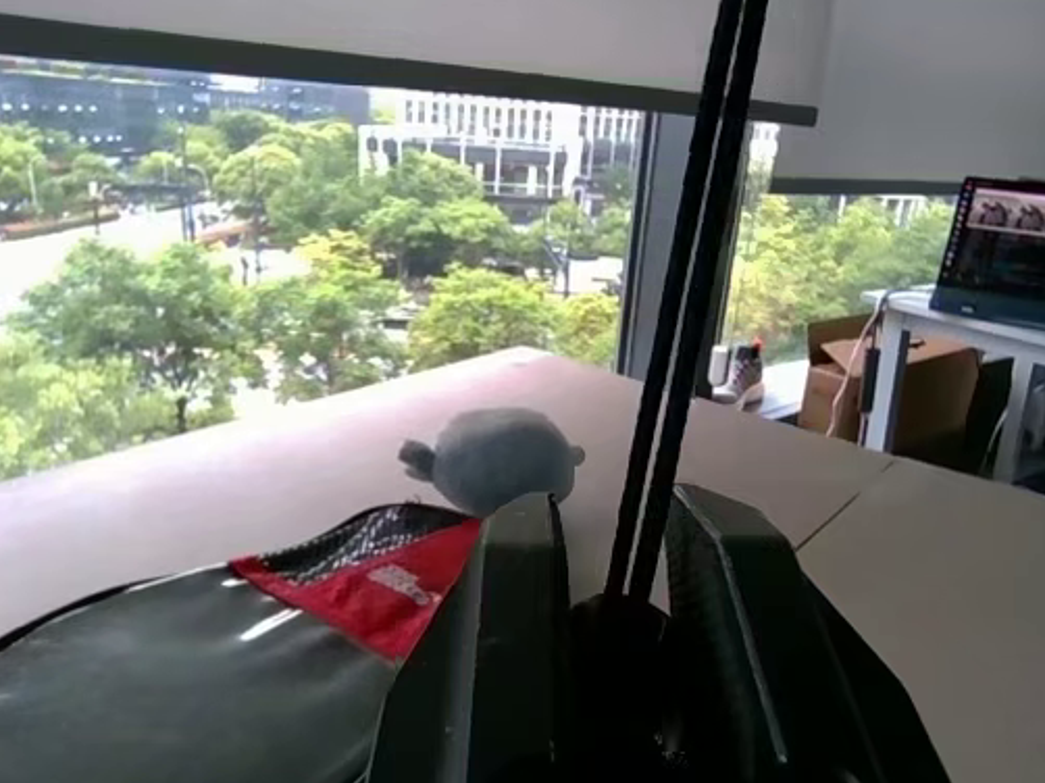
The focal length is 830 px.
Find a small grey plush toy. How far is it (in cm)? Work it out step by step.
Location: (492, 457)
Edges: (414, 478), (570, 442)
Span in the image = sqrt((570 - 414)**2 + (478 - 442)**2) = 160 px
Actual span ~ 8.8 cm
Depth = focal length * actual span / span in the image = 830 * 8.8 / 160 = 45.7 cm
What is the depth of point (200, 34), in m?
0.54
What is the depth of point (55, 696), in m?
0.30
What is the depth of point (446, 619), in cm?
7.4
